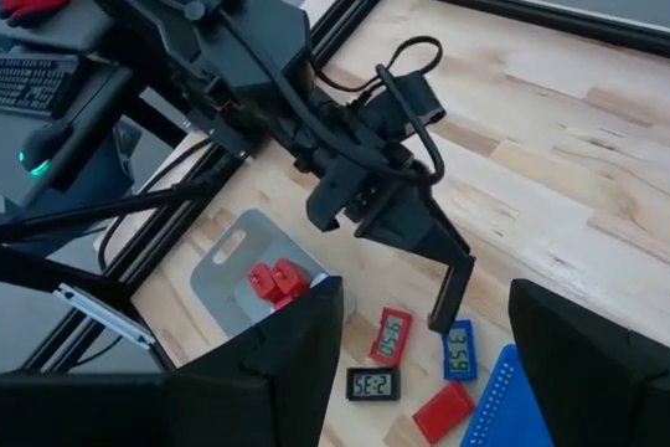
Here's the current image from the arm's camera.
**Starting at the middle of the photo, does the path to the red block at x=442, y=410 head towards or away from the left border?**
Away from

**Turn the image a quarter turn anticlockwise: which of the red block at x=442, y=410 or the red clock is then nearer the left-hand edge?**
The red clock

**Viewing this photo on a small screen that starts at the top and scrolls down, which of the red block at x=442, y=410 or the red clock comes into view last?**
The red block

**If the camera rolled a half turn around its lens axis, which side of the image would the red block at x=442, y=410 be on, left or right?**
Left

